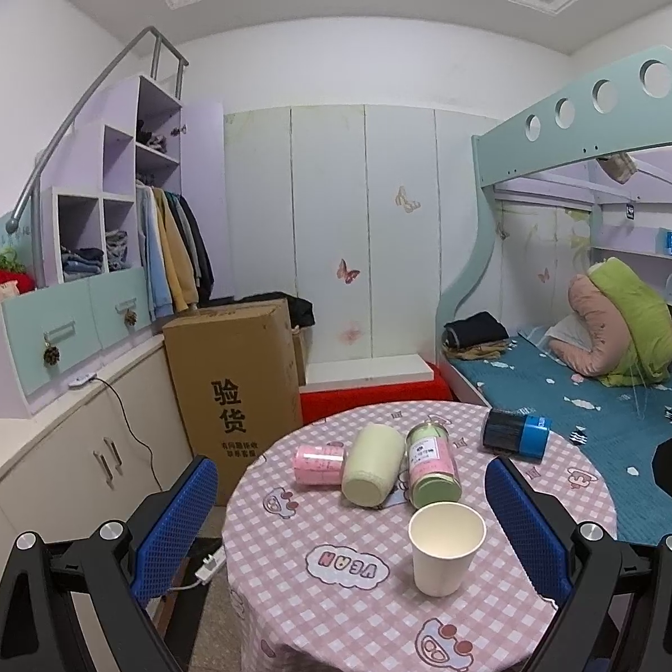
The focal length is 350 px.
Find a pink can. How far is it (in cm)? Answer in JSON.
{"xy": [319, 464], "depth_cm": 47.4}
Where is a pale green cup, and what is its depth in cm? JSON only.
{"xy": [372, 473], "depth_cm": 42.6}
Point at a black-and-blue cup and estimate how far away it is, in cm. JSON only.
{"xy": [515, 434], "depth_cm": 49.6}
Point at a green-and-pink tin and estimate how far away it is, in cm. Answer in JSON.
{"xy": [431, 470], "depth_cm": 41.4}
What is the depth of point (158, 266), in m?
1.204
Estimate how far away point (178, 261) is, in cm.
131.2
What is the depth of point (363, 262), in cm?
184.5
